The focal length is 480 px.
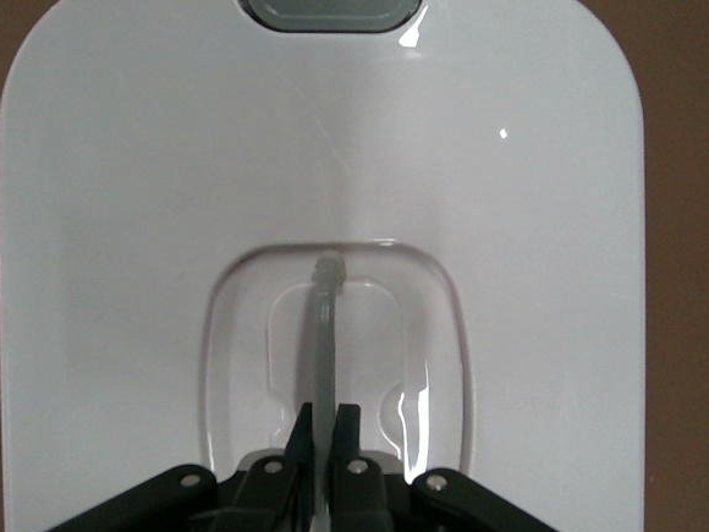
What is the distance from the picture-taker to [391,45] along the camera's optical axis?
0.171 metres

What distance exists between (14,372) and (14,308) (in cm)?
2.3

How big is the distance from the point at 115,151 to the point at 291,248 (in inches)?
2.75

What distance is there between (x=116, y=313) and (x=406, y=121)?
123 millimetres

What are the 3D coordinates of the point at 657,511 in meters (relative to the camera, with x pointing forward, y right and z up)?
(0.196, 0.127, -0.103)

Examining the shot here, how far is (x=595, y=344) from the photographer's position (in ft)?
0.585

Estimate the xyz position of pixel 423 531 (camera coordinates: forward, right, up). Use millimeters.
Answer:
(107, 16, -60)

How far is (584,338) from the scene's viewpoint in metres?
0.178

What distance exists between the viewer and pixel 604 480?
179mm

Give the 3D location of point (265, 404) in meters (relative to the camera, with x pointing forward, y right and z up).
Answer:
(0.172, -0.032, -0.050)

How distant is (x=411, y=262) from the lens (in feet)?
0.563

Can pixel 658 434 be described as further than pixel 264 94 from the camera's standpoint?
Yes

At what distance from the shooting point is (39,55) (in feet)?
0.543

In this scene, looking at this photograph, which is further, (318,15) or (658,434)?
(658,434)

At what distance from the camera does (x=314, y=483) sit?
137 millimetres

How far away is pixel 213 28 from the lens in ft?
0.549

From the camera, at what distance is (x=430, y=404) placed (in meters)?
0.172

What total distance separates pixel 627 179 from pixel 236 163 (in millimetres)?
145

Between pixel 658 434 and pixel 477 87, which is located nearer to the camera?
pixel 477 87

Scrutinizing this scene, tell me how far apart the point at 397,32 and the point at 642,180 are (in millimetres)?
108

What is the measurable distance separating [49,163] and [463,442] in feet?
0.586
